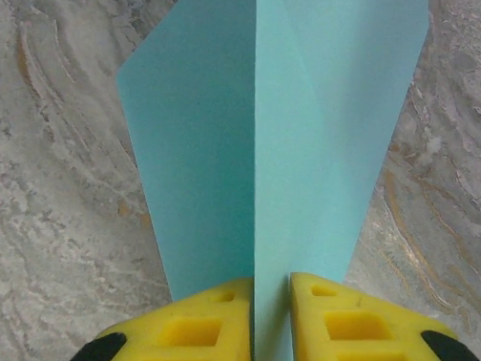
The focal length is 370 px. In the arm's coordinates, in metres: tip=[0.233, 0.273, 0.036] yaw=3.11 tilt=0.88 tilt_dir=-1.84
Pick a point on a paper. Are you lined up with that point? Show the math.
Paper: at (326, 66)
Where the gripper would land if lowered vertically: (274, 293)
Offset right in the picture ≈ 0.021 m
Offset up in the picture ≈ 0.073 m
Picture right, in the arm's axes = (cos(yaw), sin(yaw)) = (cos(3.11), sin(3.11)) = (-1.000, 0.032)
Picture up, in the arm's axes = (-sin(yaw), cos(yaw)) = (-0.032, -1.000)
Move = offset right · picture right + offset up · picture up = 0.021 · (-1.000, 0.032) + 0.073 · (-0.032, -1.000) = (-0.023, -0.072) m
Target = tip + move = (0.233, 0.273) + (-0.023, -0.072) = (0.210, 0.201) m
Length of the move = √((-0.023)² + (-0.072)²) = 0.076 m
Lined up (within 0.02 m)? 0.076 ≥ 0.02, so no
